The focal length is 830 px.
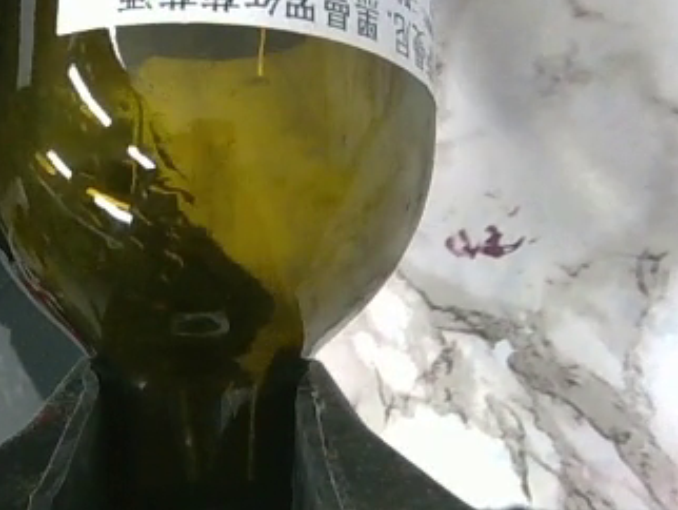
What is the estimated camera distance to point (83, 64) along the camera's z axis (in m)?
0.101

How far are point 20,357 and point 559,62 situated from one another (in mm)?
309

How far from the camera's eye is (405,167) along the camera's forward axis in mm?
118

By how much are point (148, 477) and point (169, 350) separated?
1.8cm

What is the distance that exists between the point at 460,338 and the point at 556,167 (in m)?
0.063

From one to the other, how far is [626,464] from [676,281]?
0.185 ft

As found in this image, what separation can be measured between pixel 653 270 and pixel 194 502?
16.8cm

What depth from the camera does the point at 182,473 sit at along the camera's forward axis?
0.362 feet

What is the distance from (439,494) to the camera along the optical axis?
8.5cm

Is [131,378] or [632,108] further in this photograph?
[632,108]

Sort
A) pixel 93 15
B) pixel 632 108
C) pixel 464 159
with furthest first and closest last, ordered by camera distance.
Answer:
pixel 464 159 → pixel 632 108 → pixel 93 15

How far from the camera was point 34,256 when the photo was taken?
0.108m

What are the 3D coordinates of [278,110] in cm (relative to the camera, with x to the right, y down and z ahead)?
(-0.8, -1.8, 10.3)

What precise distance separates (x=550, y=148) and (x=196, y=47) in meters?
0.168

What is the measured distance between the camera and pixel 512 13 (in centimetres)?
24.9

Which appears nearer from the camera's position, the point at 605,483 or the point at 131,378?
the point at 131,378

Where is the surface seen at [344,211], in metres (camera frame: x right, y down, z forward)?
(0.000, -0.006, 0.110)

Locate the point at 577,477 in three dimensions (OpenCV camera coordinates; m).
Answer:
(0.072, 0.067, 0.258)

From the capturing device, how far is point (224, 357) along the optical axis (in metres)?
0.113

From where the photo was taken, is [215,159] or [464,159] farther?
[464,159]

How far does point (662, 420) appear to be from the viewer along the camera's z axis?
0.241m

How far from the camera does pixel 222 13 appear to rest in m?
0.101

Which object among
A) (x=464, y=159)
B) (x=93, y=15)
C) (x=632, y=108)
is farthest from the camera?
(x=464, y=159)
